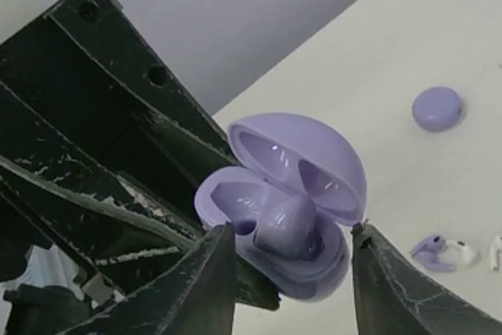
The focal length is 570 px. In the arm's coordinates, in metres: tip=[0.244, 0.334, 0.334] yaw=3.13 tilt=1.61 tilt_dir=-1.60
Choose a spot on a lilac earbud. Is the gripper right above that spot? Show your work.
Lilac earbud: at (287, 219)
Where the gripper would land: (294, 234)
Error right in the picture ≈ 0.001 m
Error up in the picture ≈ 0.001 m
Picture right, in the arm's axes = (cos(yaw), sin(yaw)) = (cos(3.13), sin(3.13)) = (-1.000, 0.012)
Picture up, in the arm's axes = (-sin(yaw), cos(yaw)) = (-0.012, -1.000)
Move = error right * picture right + error up * picture up = 0.001 * (-1.000, 0.012) + 0.001 * (-0.012, -1.000) = (-0.001, -0.001) m
New position = tip + move = (0.244, 0.334) + (-0.001, -0.001) = (0.243, 0.333) m
Length of the move = sqrt((-0.001)^2 + (-0.001)^2) = 0.001 m
Lined up (within 0.02 m)? 0.001 < 0.02, so yes
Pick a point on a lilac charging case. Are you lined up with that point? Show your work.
Lilac charging case: at (293, 154)
Where the gripper would land: (294, 234)
Error right in the picture ≈ 0.006 m
Error up in the picture ≈ 0.016 m
Picture right, in the arm's axes = (cos(yaw), sin(yaw)) = (cos(3.13), sin(3.13)) = (-1.000, 0.012)
Picture up, in the arm's axes = (-sin(yaw), cos(yaw)) = (-0.012, -1.000)
Move = error right * picture right + error up * picture up = 0.006 * (-1.000, 0.012) + 0.016 * (-0.012, -1.000) = (-0.006, -0.016) m
New position = tip + move = (0.244, 0.334) + (-0.006, -0.016) = (0.238, 0.318) m
Length of the move = sqrt((-0.006)^2 + (-0.016)^2) = 0.017 m
Lined up (within 0.02 m)? 0.017 < 0.02, so yes
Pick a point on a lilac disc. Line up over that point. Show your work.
Lilac disc: at (435, 109)
Where the gripper would land: (294, 234)
Error right in the picture ≈ 0.019 m
Error up in the picture ≈ 0.332 m
Picture right, in the arm's axes = (cos(yaw), sin(yaw)) = (cos(3.13), sin(3.13)) = (-1.000, 0.012)
Picture up, in the arm's axes = (-sin(yaw), cos(yaw)) = (-0.012, -1.000)
Move = error right * picture right + error up * picture up = 0.019 * (-1.000, 0.012) + 0.332 * (-0.012, -1.000) = (-0.023, -0.332) m
New position = tip + move = (0.244, 0.334) + (-0.023, -0.332) = (0.221, 0.002) m
Length of the move = sqrt((-0.023)^2 + (-0.332)^2) = 0.333 m
Lined up already (within 0.02 m)? 0.333 >= 0.02, so no
